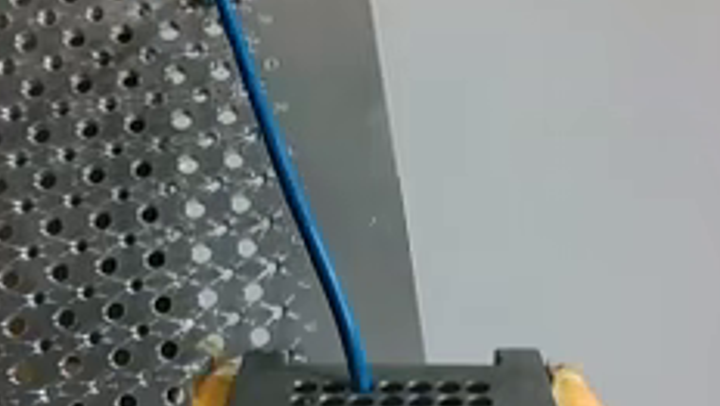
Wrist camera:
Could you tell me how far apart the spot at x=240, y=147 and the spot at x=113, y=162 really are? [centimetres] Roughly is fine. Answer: 5 cm.
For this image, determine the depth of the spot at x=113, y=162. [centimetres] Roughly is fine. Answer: 41 cm.
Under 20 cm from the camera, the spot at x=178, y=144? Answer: No.
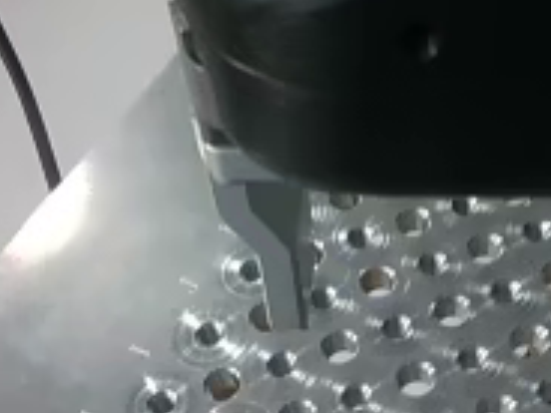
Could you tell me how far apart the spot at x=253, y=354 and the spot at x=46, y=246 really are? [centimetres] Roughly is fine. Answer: 7 cm.
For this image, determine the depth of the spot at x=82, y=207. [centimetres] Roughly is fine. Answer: 25 cm.
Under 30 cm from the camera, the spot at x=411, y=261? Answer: Yes.
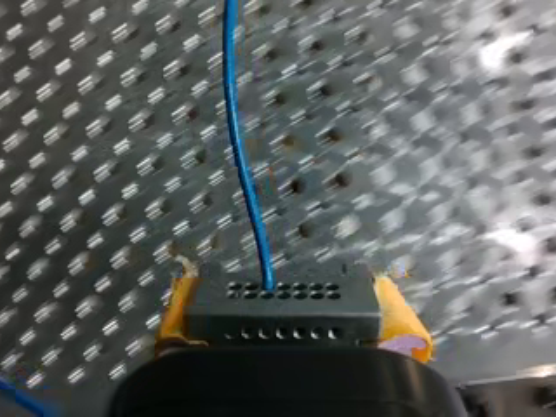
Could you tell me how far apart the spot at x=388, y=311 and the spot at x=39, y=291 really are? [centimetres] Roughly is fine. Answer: 18 cm.
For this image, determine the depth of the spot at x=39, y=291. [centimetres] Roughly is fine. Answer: 24 cm.
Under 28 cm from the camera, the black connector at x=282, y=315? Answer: Yes.
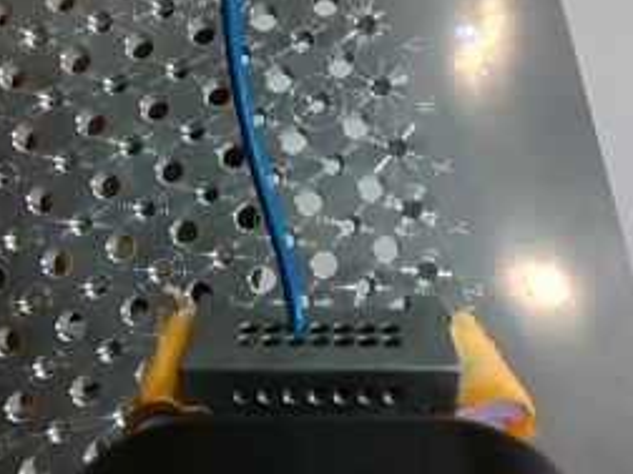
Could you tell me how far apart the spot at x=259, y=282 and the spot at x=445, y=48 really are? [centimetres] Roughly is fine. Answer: 9 cm.
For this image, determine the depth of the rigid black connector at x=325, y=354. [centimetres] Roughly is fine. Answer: 11 cm.
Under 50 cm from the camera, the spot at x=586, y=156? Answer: Yes.
